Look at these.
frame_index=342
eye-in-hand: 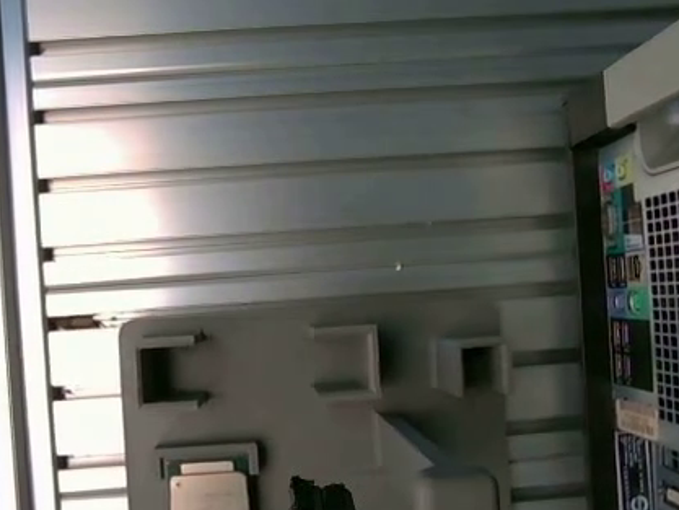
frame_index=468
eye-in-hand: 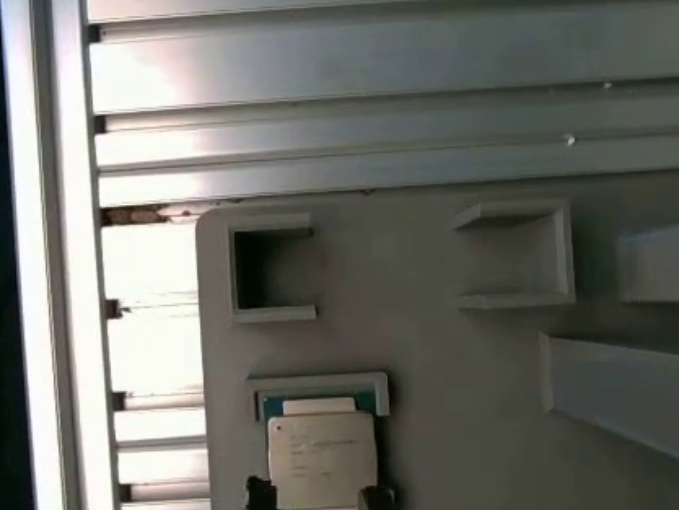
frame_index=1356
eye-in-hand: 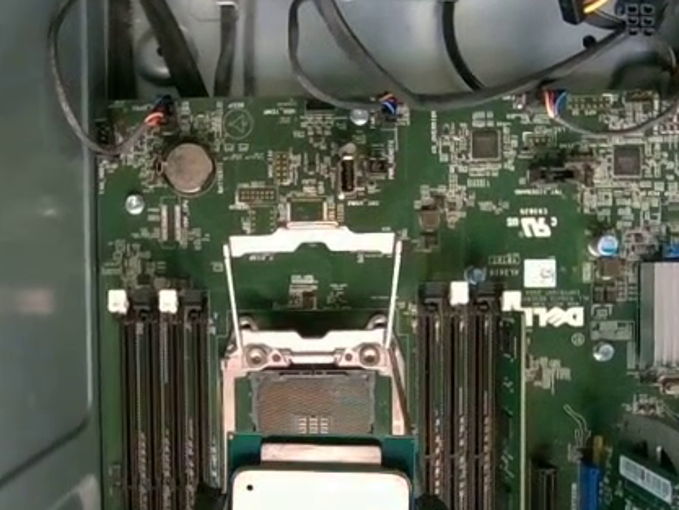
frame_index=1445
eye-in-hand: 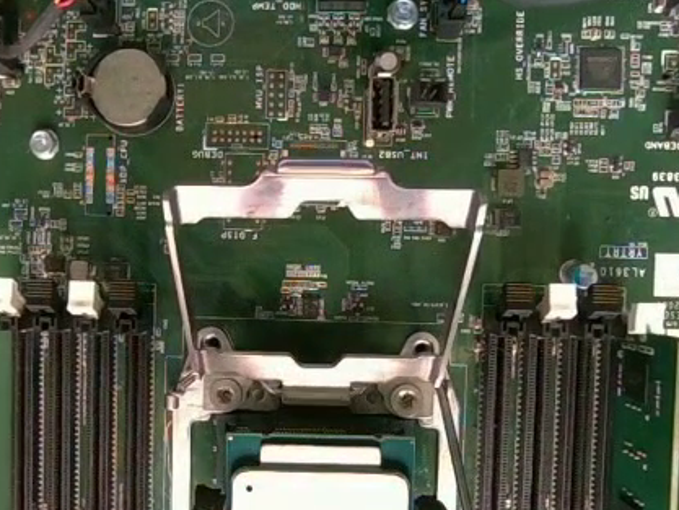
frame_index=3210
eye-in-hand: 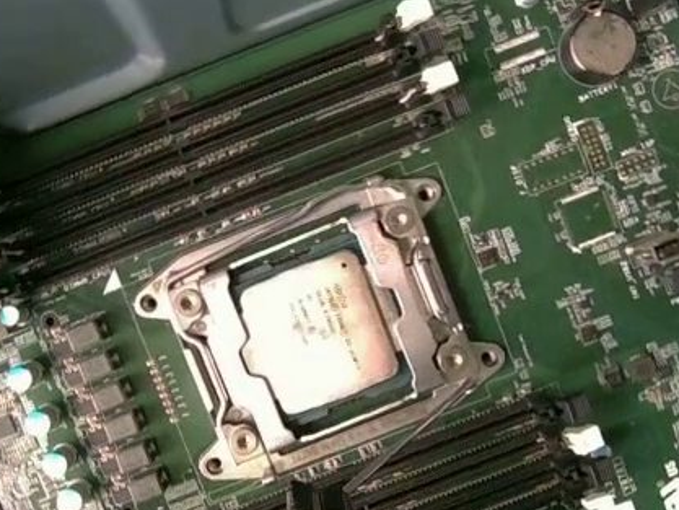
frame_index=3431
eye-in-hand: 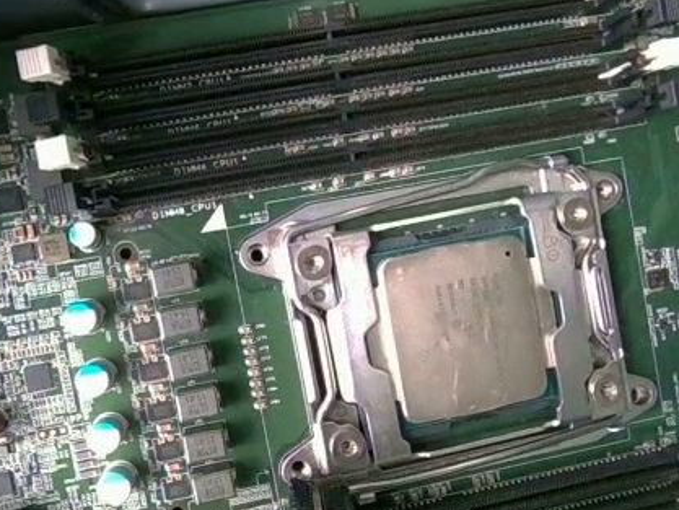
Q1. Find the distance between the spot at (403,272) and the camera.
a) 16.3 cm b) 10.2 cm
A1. a

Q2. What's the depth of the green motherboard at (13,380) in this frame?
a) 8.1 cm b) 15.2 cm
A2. b

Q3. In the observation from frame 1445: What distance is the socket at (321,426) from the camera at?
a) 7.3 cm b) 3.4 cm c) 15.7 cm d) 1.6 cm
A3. c

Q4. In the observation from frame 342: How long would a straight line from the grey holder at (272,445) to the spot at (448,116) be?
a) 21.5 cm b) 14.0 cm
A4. a

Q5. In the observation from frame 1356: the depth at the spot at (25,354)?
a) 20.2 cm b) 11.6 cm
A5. a

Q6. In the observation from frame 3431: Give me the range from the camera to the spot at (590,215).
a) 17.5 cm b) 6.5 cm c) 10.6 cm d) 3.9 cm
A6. a

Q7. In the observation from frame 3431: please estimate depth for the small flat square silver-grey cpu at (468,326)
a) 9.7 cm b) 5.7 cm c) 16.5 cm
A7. c

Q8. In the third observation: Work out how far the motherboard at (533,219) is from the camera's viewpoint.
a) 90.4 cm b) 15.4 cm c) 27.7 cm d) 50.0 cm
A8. c

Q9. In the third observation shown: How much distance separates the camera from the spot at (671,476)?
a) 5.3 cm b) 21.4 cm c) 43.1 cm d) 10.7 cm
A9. b

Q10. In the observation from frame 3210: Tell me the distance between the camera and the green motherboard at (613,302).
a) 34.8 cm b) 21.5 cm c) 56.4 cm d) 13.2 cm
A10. b

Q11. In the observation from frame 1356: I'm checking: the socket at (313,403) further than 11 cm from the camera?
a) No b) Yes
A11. b

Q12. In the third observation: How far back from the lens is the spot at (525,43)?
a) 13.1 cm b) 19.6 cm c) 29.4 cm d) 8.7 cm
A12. c

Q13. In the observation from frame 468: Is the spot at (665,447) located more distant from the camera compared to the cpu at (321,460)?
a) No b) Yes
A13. a

